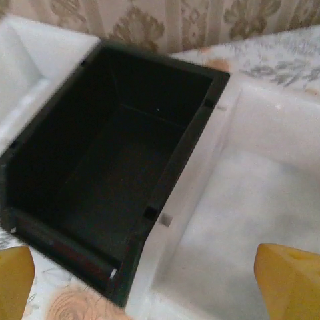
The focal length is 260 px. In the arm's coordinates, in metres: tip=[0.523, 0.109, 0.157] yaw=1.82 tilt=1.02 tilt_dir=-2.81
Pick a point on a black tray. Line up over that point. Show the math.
Black tray: pixel (113, 167)
Spot straight below the gripper: (162, 287)
Offset right in the picture ~ -0.044 m
Offset up in the picture ~ 0.111 m
Picture right, in the arm's axes = (cos(yaw), sin(yaw)) = (cos(1.82), sin(1.82)) = (-0.247, 0.969)
Picture up, in the arm's axes = (-sin(yaw), cos(yaw)) = (-0.969, -0.247)
Move = offset right * picture right + offset up * picture up = -0.044 * (-0.247, 0.969) + 0.111 * (-0.969, -0.247) = (-0.097, -0.070) m
Target = tip + move = (0.523, 0.109) + (-0.097, -0.070) = (0.426, 0.039) m
Length of the move = sqrt((-0.097)**2 + (-0.070)**2) = 0.120 m
Already lined up (within 0.02 m)? 0.120 >= 0.02, so no
